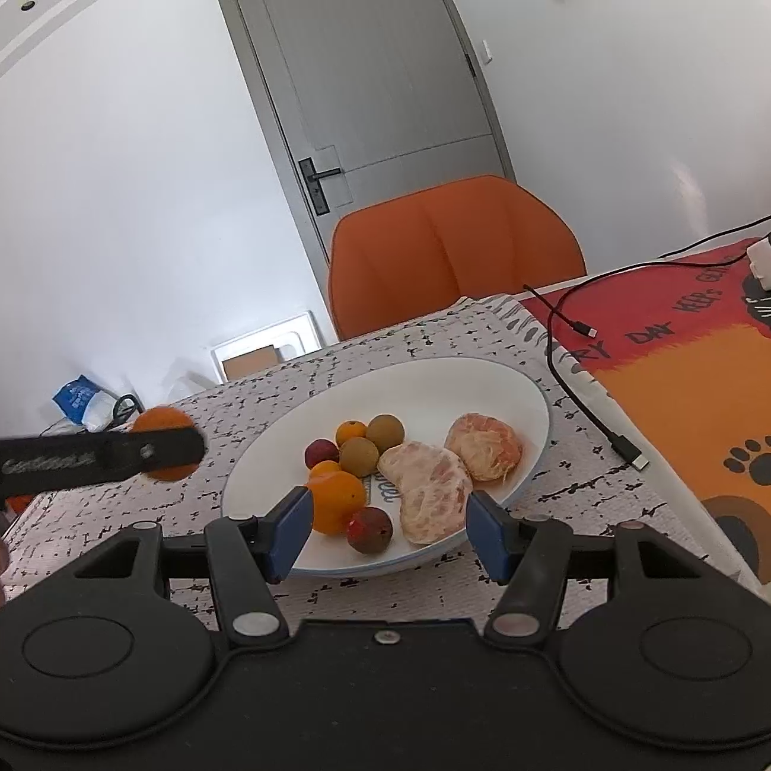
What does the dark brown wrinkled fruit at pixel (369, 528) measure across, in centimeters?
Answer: 2.3 cm
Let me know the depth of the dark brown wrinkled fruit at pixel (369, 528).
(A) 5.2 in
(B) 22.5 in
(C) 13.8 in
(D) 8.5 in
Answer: (D)
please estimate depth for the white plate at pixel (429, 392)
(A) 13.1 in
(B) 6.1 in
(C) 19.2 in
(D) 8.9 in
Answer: (A)
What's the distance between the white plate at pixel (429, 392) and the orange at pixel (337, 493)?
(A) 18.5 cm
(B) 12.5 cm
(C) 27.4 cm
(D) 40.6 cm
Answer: (B)
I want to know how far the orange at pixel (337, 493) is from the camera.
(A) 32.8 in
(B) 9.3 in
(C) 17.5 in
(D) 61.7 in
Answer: (B)
